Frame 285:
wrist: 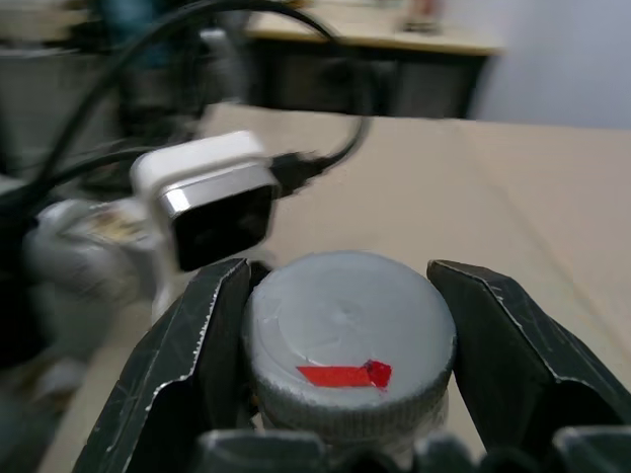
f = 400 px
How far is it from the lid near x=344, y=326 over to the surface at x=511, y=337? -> 29mm
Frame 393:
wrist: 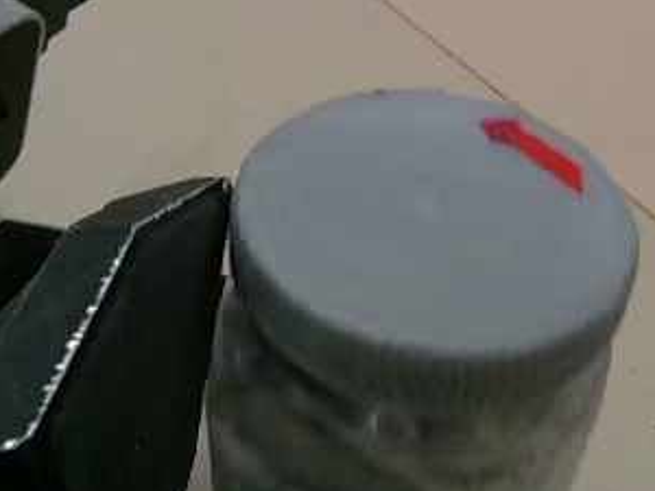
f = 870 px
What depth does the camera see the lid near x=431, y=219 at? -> 96mm
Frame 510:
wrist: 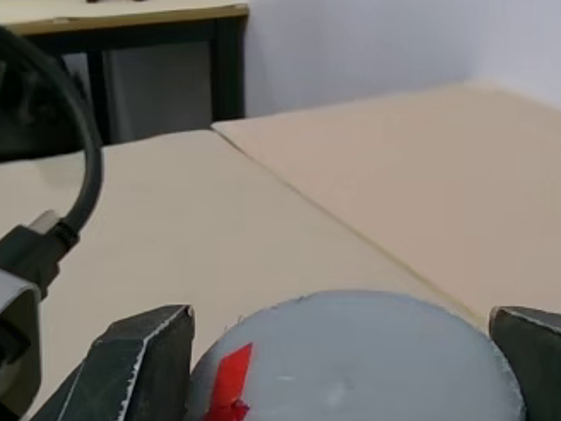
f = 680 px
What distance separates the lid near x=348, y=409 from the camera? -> 84mm
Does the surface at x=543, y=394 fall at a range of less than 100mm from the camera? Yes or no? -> yes
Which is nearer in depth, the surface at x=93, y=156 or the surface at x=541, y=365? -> the surface at x=541, y=365
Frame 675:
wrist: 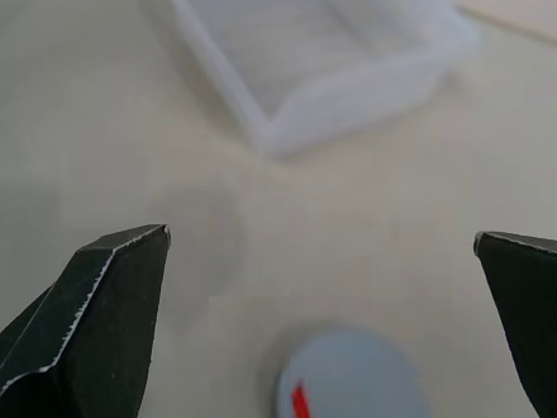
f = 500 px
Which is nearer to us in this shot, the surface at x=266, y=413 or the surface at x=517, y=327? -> the surface at x=517, y=327
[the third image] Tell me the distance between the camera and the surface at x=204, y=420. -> 86mm
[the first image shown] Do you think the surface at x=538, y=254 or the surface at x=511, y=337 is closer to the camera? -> the surface at x=511, y=337
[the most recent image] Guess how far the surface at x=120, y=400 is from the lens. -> 75mm
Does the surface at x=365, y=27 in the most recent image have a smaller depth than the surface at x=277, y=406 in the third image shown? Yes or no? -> no
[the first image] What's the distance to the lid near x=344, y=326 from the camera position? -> 78mm
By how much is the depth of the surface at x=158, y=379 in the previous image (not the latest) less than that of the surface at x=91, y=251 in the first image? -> 134mm
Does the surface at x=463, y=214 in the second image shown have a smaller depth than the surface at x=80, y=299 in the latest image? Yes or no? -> no
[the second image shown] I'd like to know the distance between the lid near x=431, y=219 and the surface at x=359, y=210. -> 8mm
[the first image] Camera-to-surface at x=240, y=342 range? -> 80mm
